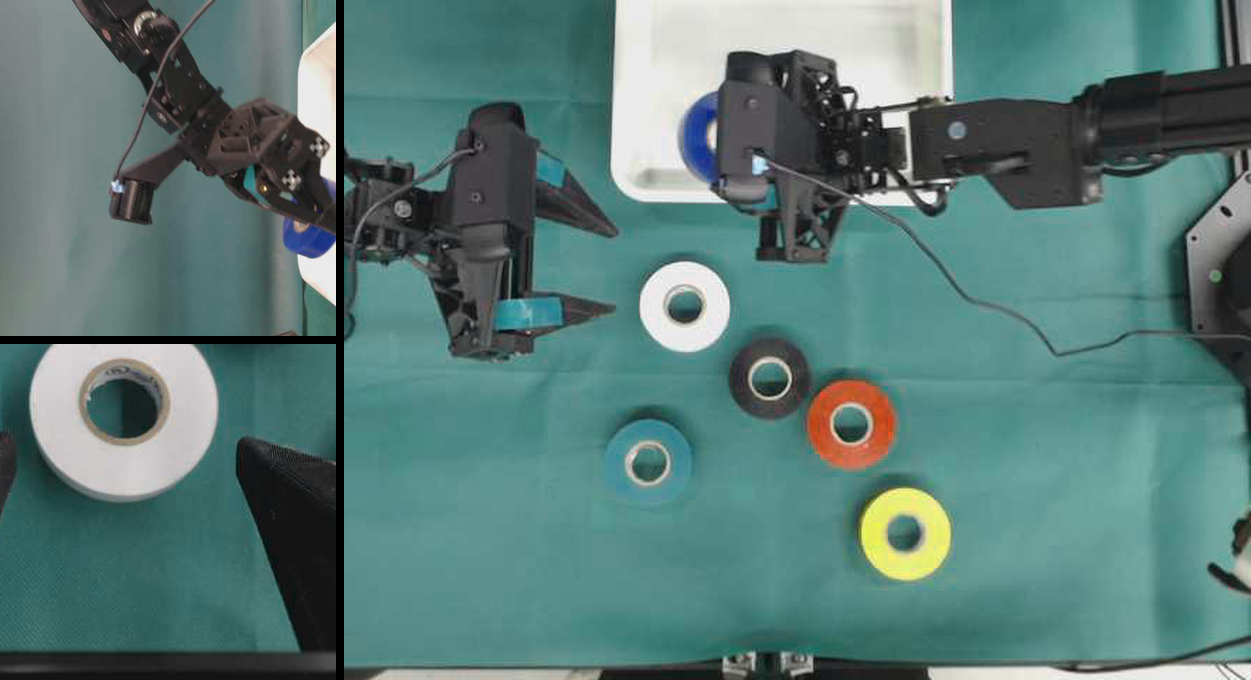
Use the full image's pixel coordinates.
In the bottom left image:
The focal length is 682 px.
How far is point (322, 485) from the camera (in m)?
0.119
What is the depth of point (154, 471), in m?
0.263
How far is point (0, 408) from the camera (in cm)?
28.3
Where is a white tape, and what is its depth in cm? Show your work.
Pixel: (183, 411)
Opposite edges: (36, 441), (210, 372)
Apparent size = √((210 − 36)² + (441 − 372)²) = 187 px
True size ≈ 7.5 cm
Distance = focal length × true size ÷ apparent size = 682 × 7.5 ÷ 187 = 27.4 cm
